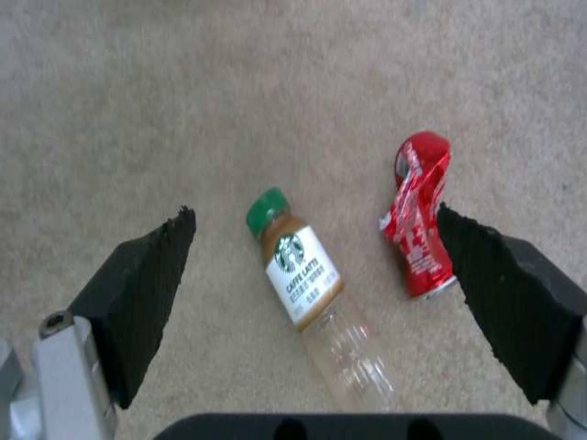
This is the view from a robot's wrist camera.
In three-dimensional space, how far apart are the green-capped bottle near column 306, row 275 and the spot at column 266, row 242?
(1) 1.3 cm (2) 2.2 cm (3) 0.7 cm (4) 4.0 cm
4
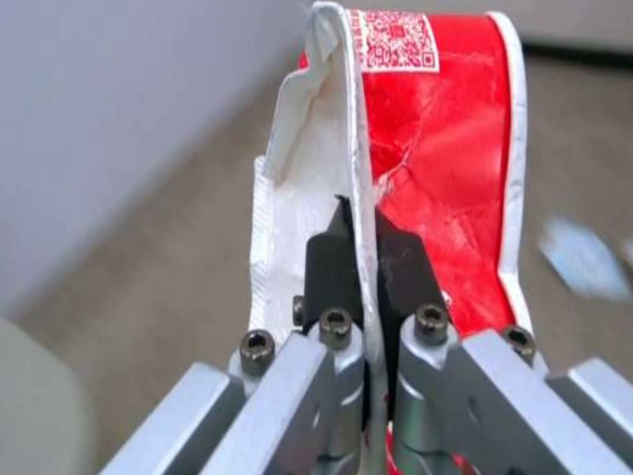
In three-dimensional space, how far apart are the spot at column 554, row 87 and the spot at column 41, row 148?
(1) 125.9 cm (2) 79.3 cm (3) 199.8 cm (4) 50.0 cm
1
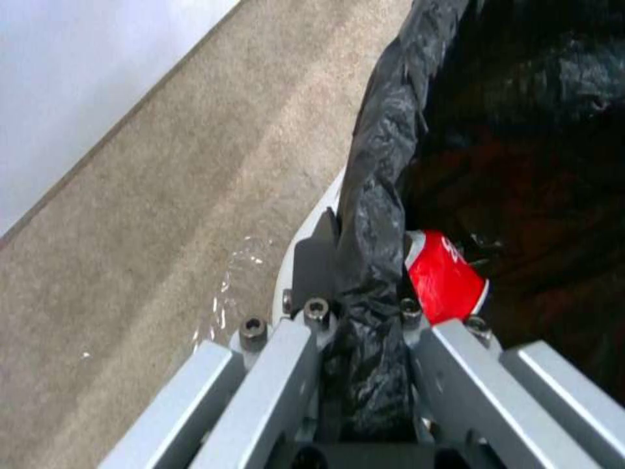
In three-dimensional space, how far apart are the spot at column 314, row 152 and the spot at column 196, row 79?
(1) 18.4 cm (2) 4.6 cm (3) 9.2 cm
1
